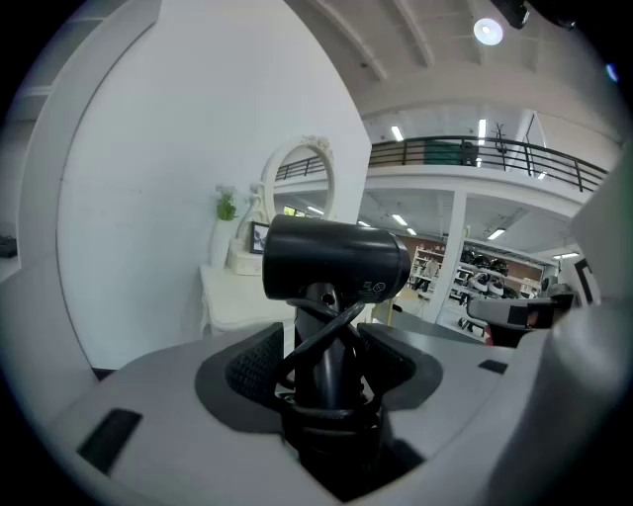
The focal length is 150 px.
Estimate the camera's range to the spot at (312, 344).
~8.7 cm.
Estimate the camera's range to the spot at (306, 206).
~92.6 cm.
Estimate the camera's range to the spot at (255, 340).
~7.9 cm.
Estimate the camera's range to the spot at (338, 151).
~98.6 cm.
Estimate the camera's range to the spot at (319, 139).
~79.5 cm.
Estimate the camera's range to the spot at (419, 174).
~256.3 cm.
